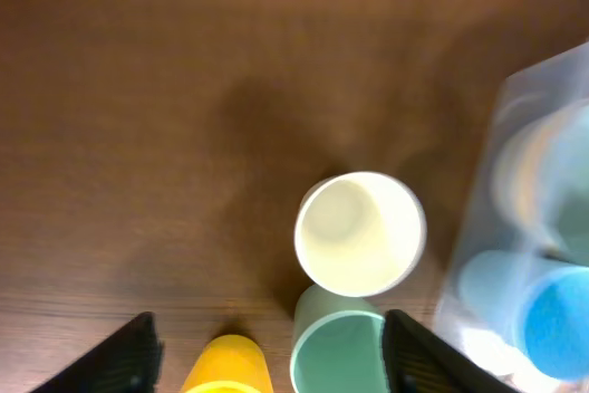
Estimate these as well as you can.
What is the lateral distance, with direction, from the gripper tips to the blue cup @ [549, 303] (cm)? Roughly is fine. It comes to 19 centimetres right.
how far is the blue cup @ [549, 303] in front of gripper along the direction its pointing
[cm] Roughly is fine. Around 12 centimetres to go.
